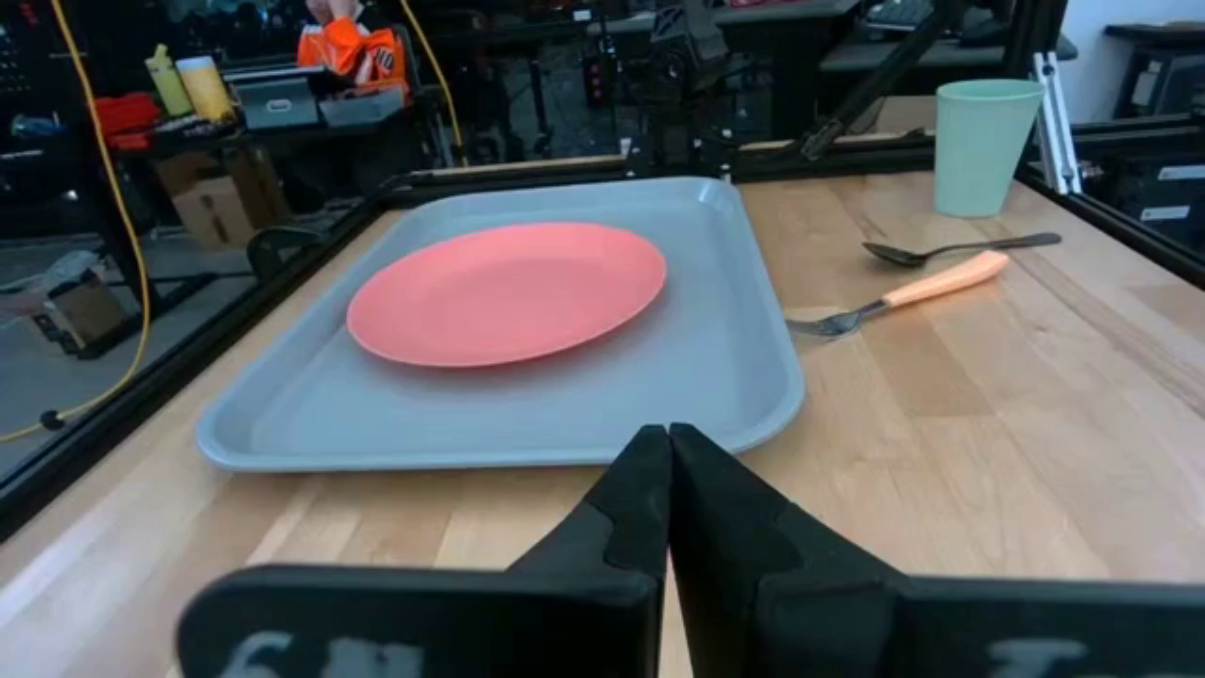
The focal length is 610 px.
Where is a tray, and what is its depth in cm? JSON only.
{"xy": [328, 407], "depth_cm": 39.1}
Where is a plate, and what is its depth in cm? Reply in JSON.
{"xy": [509, 292], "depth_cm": 50.0}
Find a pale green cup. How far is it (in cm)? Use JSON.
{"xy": [985, 106], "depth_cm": 50.5}
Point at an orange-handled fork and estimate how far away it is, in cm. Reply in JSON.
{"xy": [976, 270], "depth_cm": 44.7}
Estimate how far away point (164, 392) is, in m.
0.433
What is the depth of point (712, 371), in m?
0.382
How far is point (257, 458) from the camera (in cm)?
31.5
